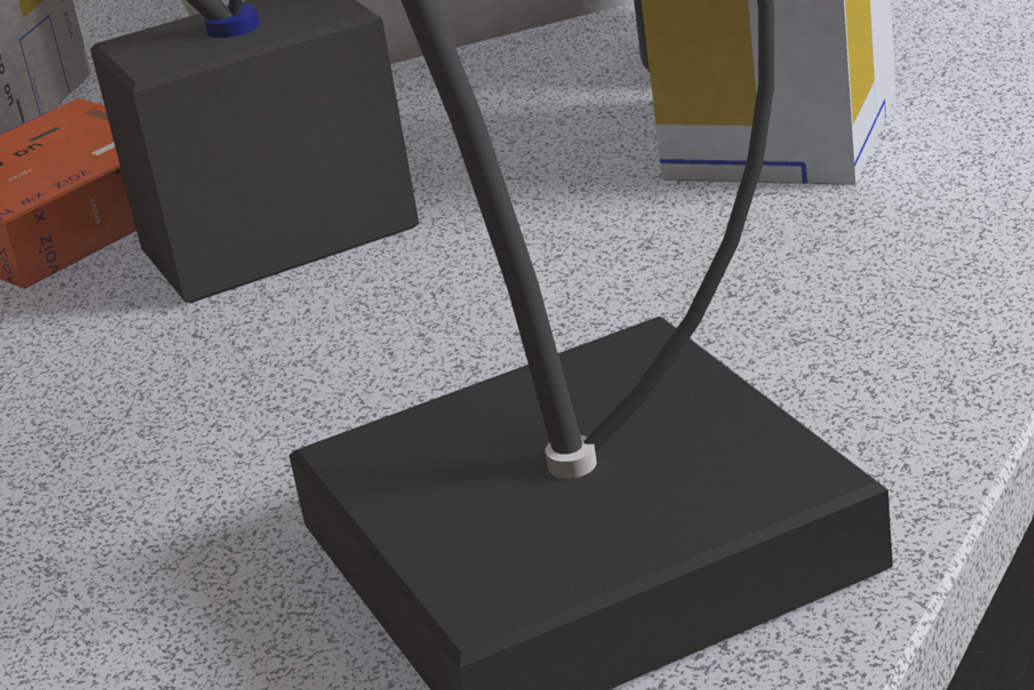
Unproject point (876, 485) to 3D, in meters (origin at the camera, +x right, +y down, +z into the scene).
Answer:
(0.085, 0.034, 0.486)

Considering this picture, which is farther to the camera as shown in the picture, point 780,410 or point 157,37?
point 157,37

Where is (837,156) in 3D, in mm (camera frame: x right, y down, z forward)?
(107, -63, 683)

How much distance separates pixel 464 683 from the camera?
1.484ft

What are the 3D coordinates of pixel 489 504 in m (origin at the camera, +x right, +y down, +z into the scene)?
(-0.007, 0.039, 0.501)

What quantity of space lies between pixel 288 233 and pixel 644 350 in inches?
6.79

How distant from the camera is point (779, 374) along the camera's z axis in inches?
23.11

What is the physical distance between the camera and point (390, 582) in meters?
0.482

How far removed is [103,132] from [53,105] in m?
0.112

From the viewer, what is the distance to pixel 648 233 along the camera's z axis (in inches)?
26.66

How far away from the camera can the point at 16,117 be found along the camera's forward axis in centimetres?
82.4

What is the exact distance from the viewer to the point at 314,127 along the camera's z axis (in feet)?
2.203

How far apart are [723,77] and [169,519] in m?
0.245

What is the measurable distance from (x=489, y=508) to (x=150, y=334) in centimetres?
20.3

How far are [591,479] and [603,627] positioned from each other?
0.051m

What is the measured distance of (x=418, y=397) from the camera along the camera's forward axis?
60.4 cm

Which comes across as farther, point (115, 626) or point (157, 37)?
point (157, 37)

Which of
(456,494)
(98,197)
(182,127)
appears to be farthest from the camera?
(98,197)

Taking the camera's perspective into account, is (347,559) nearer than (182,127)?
Yes

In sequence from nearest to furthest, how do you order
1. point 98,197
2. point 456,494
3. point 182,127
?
1. point 456,494
2. point 182,127
3. point 98,197

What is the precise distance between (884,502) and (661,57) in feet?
0.796

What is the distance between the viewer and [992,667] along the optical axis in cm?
152.5

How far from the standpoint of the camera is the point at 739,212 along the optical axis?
1.664ft
